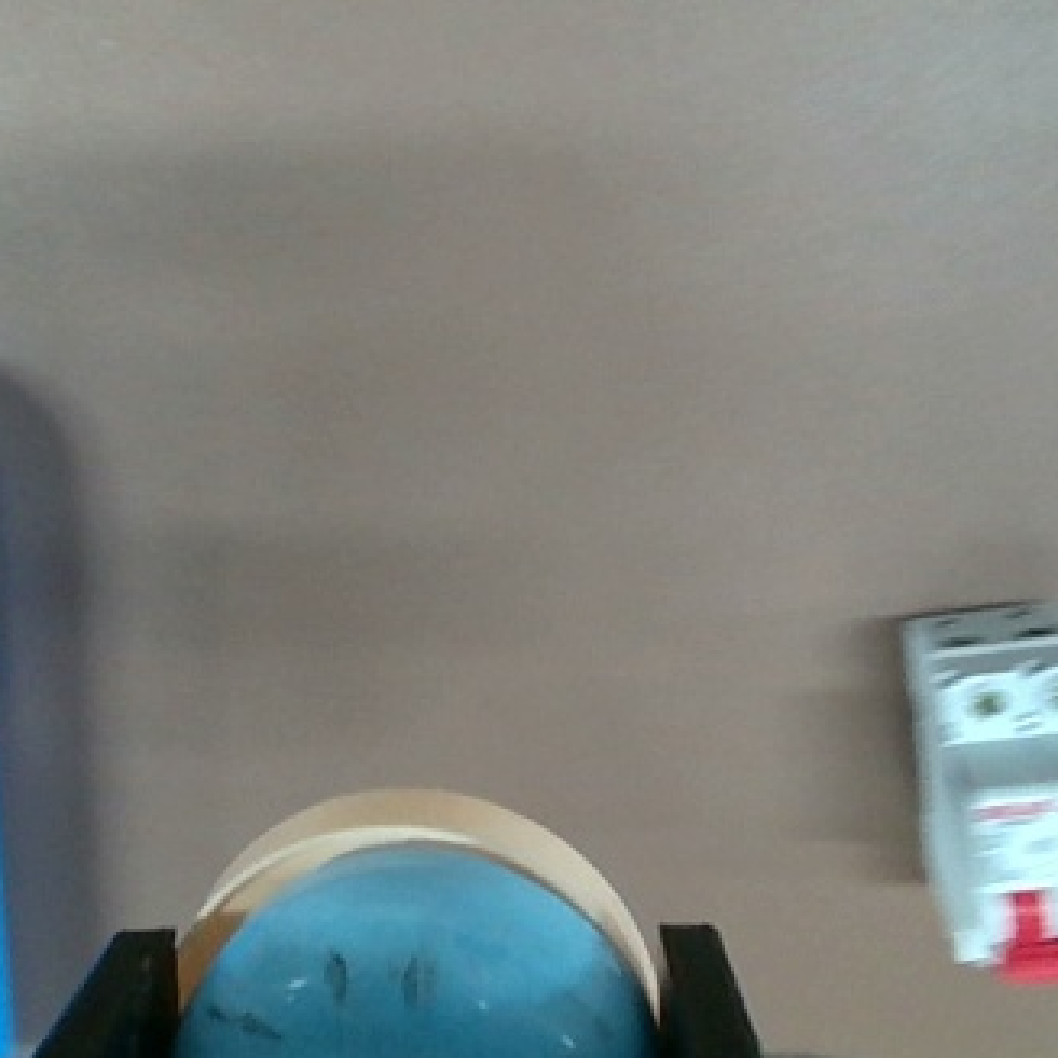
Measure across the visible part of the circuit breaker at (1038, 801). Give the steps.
Real size ≈ 8.9 cm
Edges: (1018, 603), (1057, 979)
Apparent size = sqrt((1057 - 1018)^2 + (979 - 603)^2) = 378 px
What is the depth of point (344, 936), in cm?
13.6
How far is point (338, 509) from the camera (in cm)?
33.1
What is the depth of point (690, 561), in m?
0.323
